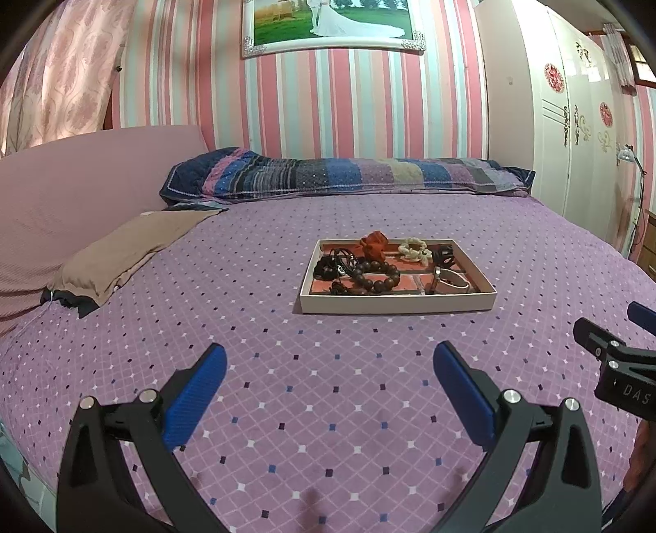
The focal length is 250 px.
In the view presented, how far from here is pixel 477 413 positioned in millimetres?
65

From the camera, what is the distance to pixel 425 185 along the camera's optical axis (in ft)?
3.89

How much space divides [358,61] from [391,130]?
60.2 cm

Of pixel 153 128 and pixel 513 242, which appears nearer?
pixel 513 242

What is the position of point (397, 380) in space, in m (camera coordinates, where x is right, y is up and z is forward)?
(0.082, -0.133, 0.273)

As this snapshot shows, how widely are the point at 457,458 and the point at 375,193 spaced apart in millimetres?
1160

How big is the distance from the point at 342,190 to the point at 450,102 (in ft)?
4.22

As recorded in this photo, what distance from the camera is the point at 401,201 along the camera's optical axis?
3.479ft

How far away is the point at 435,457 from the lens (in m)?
0.18

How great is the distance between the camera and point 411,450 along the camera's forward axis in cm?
19.2

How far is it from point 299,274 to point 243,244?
26.4 centimetres

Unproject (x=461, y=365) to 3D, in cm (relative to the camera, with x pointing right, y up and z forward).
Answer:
(5.3, -3.8, 8.5)

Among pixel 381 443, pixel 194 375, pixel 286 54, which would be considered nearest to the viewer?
pixel 194 375

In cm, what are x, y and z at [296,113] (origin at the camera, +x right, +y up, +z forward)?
(-23.5, 113.6, 159.1)

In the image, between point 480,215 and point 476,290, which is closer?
point 476,290

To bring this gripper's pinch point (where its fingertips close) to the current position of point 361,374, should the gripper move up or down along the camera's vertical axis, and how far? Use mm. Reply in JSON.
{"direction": "down", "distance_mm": 93}

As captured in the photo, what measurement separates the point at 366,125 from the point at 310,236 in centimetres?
135.0

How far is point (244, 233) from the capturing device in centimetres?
76.7

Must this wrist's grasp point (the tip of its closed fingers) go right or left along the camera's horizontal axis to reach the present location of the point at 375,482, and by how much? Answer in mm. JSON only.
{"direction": "right", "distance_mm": 44}

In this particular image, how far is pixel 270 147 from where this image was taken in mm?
1712

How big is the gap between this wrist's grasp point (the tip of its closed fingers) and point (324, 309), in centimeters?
26.8

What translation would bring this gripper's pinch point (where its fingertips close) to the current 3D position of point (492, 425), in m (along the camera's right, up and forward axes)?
(0.051, -0.014, -0.076)

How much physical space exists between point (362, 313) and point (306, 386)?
0.519ft

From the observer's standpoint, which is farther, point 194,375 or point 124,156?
point 124,156

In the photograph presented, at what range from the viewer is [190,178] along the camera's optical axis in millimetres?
1231

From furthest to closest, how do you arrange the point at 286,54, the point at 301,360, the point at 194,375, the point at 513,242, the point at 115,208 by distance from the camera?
the point at 286,54
the point at 115,208
the point at 513,242
the point at 301,360
the point at 194,375

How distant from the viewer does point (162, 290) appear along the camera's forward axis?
48.3 cm
